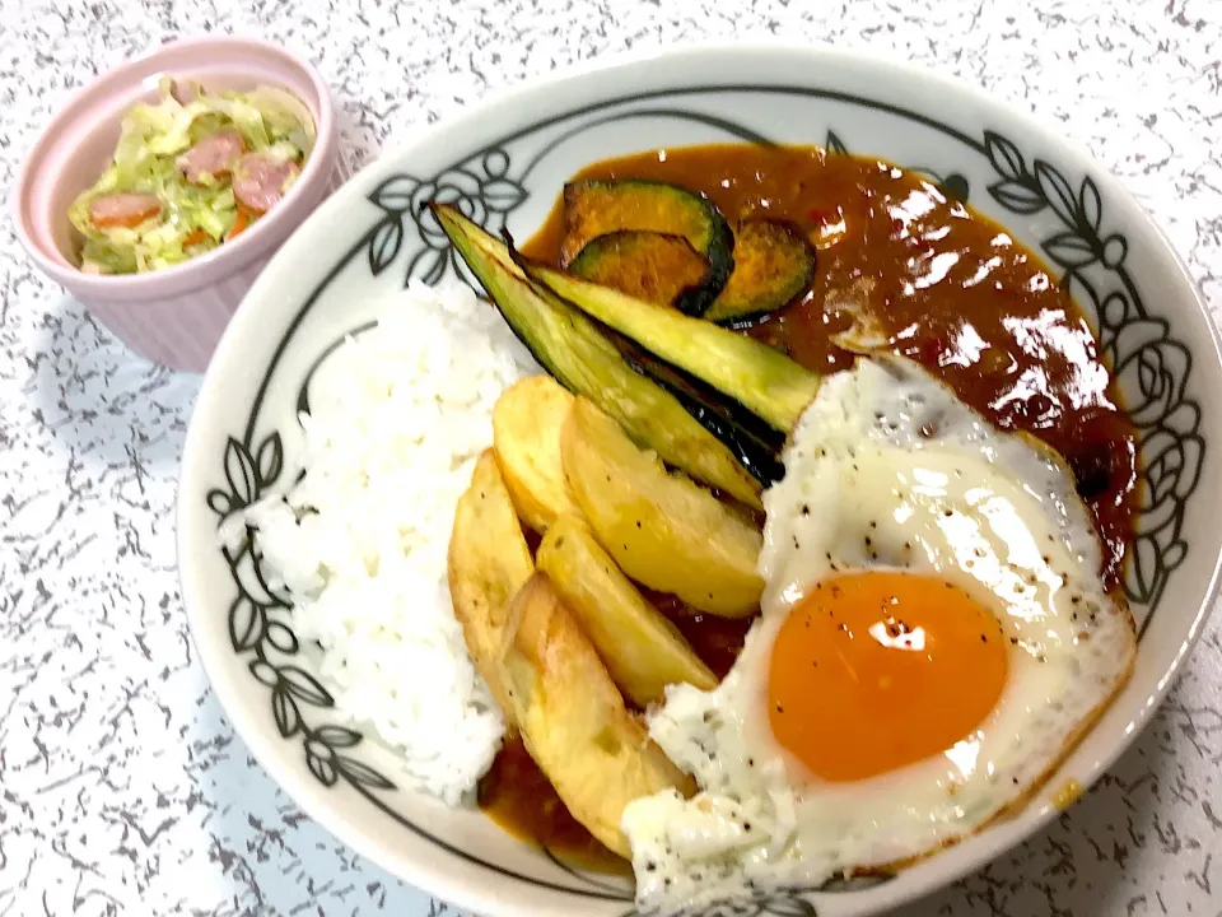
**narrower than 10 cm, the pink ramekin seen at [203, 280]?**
yep

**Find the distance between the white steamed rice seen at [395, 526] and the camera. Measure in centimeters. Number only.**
33.7

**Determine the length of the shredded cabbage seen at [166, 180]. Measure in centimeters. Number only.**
6.6

